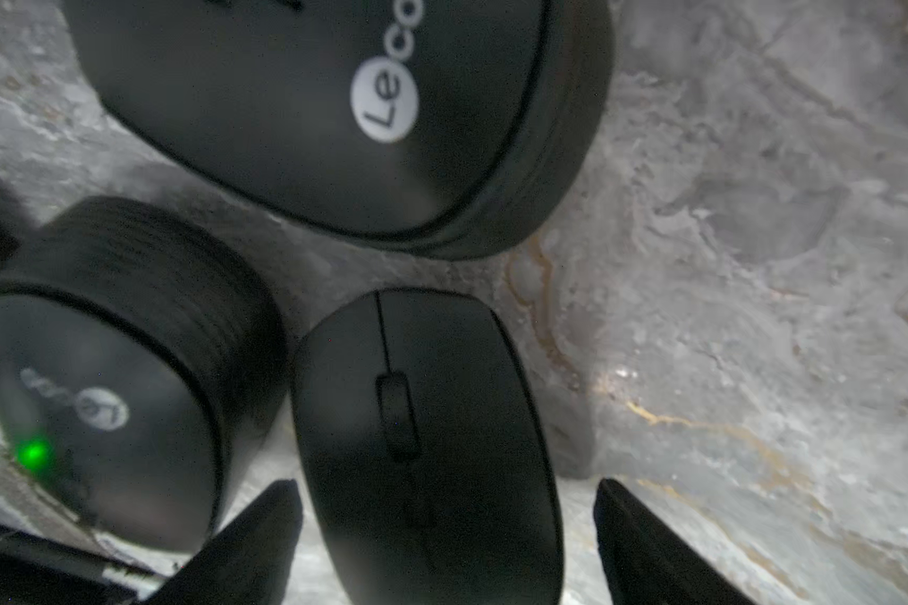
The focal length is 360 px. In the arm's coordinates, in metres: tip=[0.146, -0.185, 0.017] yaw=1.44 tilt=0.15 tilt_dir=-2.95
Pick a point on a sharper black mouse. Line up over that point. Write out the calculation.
Sharper black mouse: pixel (402, 122)
Going straight down, the gripper lands at: (448, 504)
Error right in the image ≈ -0.005 m
Error up in the image ≈ 0.085 m
Image right, in the arm's axes = (cos(yaw), sin(yaw)) = (cos(1.44), sin(1.44)) = (0.130, 0.991)
Image up, in the arm's axes = (-sin(yaw), cos(yaw)) = (-0.991, 0.130)
Move = error right · image right + error up · image up = -0.005 · (0.130, 0.991) + 0.085 · (-0.991, 0.130) = (-0.085, 0.006) m
New position = tip + move = (0.146, -0.185) + (-0.085, 0.006) = (0.061, -0.179) m
Distance to move = √((-0.085)² + 0.006²) = 0.085 m
Already lined up (within 0.02 m)? 0.085 ≥ 0.02, so no
